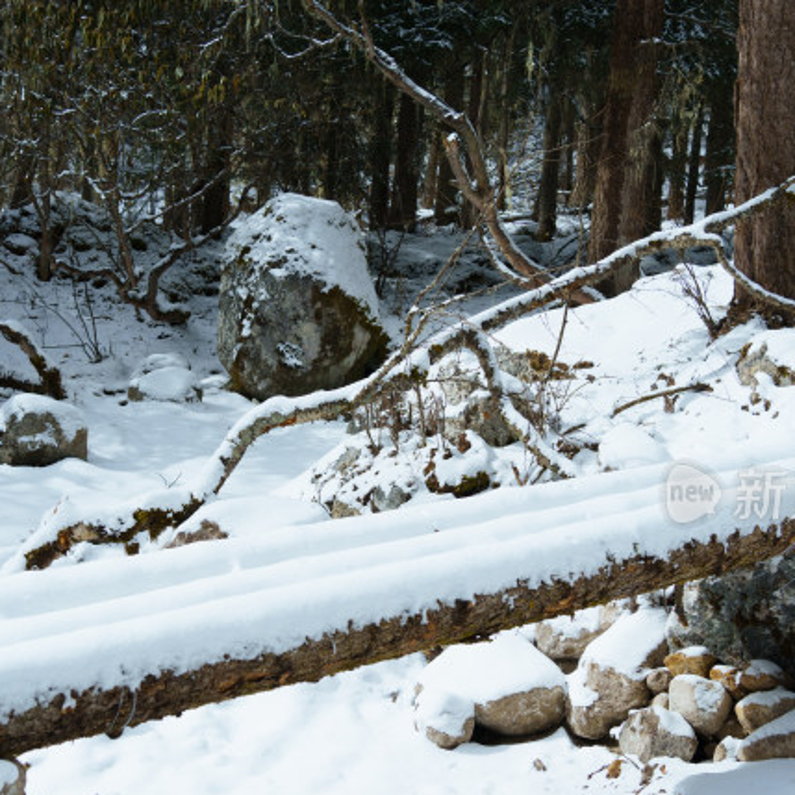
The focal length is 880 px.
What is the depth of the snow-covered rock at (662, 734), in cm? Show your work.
Opposite edges: (617, 738), (697, 738)
True size ≈ 32.2 cm
Size in pixels = 697 − 617 = 80 px
Depth = focal length × true size ÷ size in pixels = 880 × 32.2 ÷ 80 = 354.2 cm
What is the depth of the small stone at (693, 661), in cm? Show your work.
Opposite edges: (663, 661), (716, 661)
True size ≈ 22.6 cm
Size in pixels = 716 − 663 = 53 px
Depth = focal length × true size ÷ size in pixels = 880 × 22.6 ÷ 53 = 375.2 cm
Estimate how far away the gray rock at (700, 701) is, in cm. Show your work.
Opposite edges: (668, 703), (733, 704)
True size ≈ 25.9 cm
Size in pixels = √((733 − 668)² + (704 − 703)²) = 65 px
Depth = focal length × true size ÷ size in pixels = 880 × 25.9 ÷ 65 = 350.6 cm
